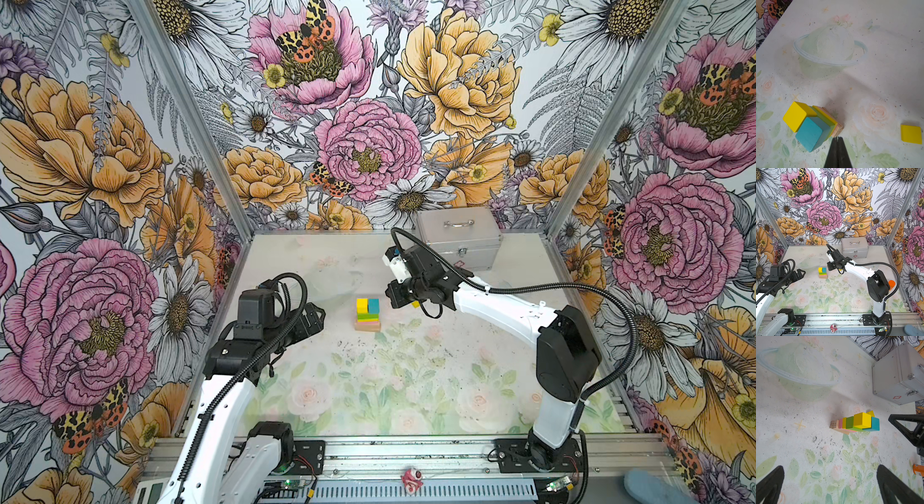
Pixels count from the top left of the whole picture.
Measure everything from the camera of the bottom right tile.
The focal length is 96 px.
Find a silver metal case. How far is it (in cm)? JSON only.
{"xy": [903, 376], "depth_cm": 36.9}
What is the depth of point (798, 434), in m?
0.275
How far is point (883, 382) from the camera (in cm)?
44.2
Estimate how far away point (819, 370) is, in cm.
34.5
